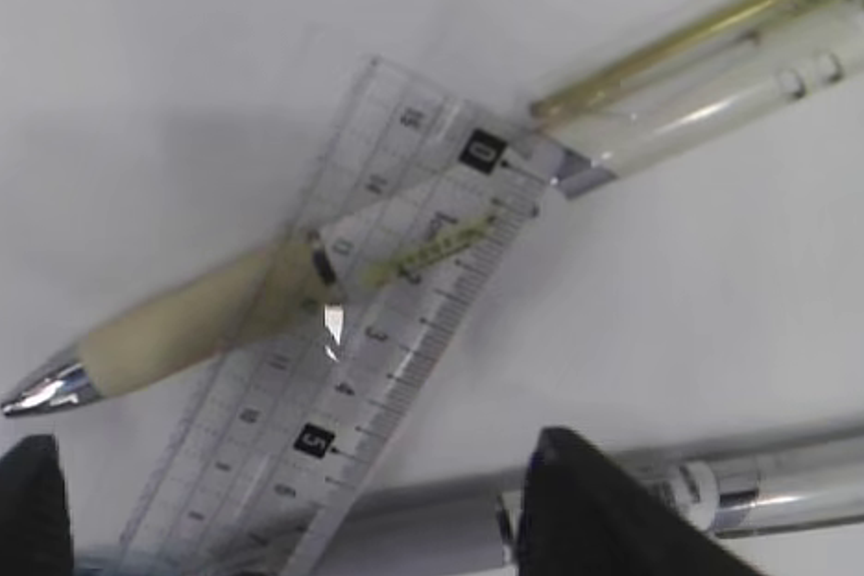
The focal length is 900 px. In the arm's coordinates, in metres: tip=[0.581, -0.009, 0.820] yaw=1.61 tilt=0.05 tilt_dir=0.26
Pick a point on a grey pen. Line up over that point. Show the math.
Grey pen: pixel (739, 490)
Spot straight below the gripper: (288, 401)
Offset right in the picture ≈ 0.073 m
Offset up in the picture ≈ -0.020 m
Picture right, in the arm's axes = (cos(yaw), sin(yaw)) = (cos(1.61), sin(1.61)) = (-0.039, 0.999)
Picture up, in the arm's axes = (-sin(yaw), cos(yaw)) = (-0.999, -0.039)
Move = offset right · picture right + offset up · picture up = 0.073 · (-0.039, 0.999) + (-0.020) · (-0.999, -0.039) = (0.017, 0.074) m
Target = tip + move = (0.581, -0.009) + (0.017, 0.074) = (0.598, 0.065) m
Distance to move = √(0.017² + 0.074²) = 0.076 m
Lined up before the move (within 0.02 m)? 0.076 ≥ 0.02, so no
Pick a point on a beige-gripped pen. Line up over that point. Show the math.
Beige-gripped pen: pixel (187, 324)
Spot straight below the gripper: (288, 401)
Offset right in the picture ≈ -0.015 m
Offset up in the picture ≈ 0.011 m
Picture right, in the arm's axes = (cos(yaw), sin(yaw)) = (cos(1.61), sin(1.61)) = (-0.039, 0.999)
Picture up, in the arm's axes = (-sin(yaw), cos(yaw)) = (-0.999, -0.039)
Move = offset right · picture right + offset up · picture up = -0.015 · (-0.039, 0.999) + 0.011 · (-0.999, -0.039) = (-0.010, -0.015) m
Target = tip + move = (0.581, -0.009) + (-0.010, -0.015) = (0.571, -0.024) m
Distance to move = √((-0.010)² + (-0.015)²) = 0.018 m
Lined up before the move (within 0.02 m)? 0.018 < 0.02, so yes
